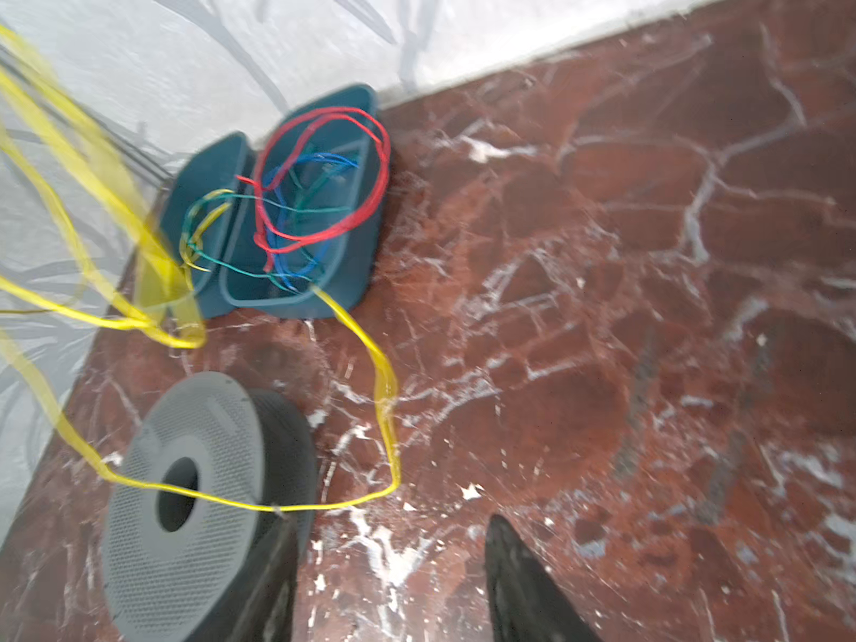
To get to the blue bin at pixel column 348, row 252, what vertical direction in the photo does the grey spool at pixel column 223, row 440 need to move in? up
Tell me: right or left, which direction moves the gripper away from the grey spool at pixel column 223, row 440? right
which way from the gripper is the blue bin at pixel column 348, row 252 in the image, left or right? left
